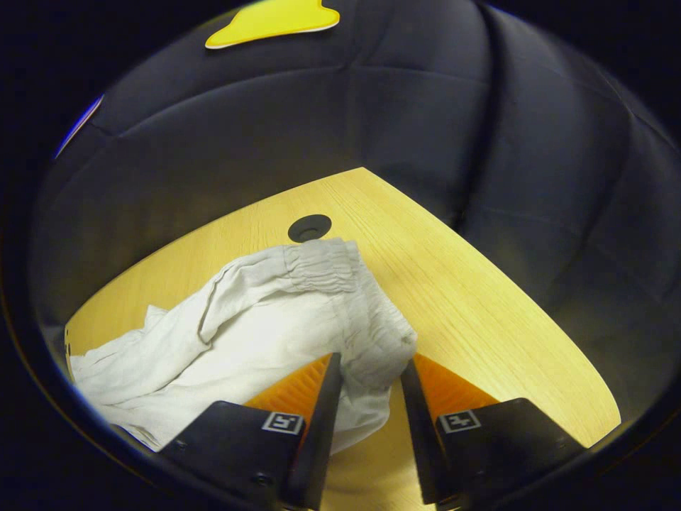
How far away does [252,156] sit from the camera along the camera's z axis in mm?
294

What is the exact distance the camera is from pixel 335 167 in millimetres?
366

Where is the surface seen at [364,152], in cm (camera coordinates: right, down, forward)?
(3.6, -20.1, 35.5)

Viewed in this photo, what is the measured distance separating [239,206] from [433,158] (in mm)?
350

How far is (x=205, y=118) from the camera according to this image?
0.208 m

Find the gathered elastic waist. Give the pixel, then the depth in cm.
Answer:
(338, 284), 17.3 cm

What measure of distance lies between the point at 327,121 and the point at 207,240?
0.273 meters

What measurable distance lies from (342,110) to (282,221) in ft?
0.694

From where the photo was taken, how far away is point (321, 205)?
312 mm

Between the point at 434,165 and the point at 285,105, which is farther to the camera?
the point at 434,165

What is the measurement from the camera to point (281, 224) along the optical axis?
296 mm

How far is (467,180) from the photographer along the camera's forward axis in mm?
359

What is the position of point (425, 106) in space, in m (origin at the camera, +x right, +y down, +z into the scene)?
(0.125, -0.272, 0.268)

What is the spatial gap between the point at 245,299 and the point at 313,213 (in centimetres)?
16.8

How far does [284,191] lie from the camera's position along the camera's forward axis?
0.368 metres

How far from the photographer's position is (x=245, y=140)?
0.878ft
